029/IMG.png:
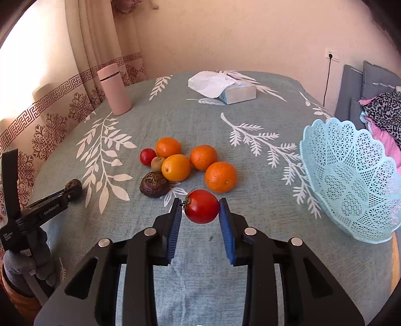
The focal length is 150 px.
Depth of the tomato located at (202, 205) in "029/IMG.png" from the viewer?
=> 11.1 centimetres
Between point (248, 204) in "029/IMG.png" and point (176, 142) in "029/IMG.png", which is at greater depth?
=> Point (176, 142) in "029/IMG.png"
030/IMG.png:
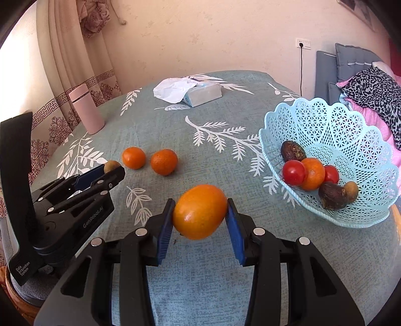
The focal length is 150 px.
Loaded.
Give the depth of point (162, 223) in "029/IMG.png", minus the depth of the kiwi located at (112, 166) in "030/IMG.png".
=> -9.2 centimetres
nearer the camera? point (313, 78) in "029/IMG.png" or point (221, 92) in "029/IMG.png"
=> Point (221, 92) in "029/IMG.png"
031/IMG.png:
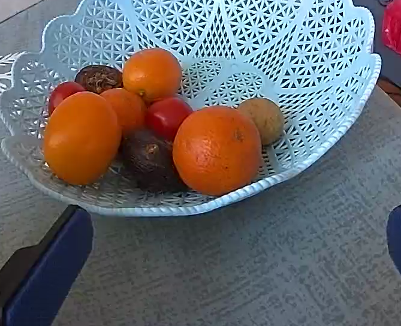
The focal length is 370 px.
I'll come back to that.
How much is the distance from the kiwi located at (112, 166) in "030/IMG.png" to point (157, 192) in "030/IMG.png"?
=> 7.2 centimetres
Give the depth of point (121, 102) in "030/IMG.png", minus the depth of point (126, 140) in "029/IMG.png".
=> 19.1 centimetres
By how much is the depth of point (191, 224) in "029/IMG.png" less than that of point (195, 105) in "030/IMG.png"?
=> 18.5 centimetres
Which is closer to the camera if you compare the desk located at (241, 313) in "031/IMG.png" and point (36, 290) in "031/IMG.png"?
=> Point (36, 290) in "031/IMG.png"
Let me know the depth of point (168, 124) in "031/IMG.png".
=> 19.6 centimetres
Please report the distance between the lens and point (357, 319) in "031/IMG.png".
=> 12.6 centimetres
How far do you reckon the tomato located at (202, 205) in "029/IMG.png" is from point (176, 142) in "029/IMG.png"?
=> 15.0 centimetres
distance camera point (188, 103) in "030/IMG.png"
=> 36.3 centimetres
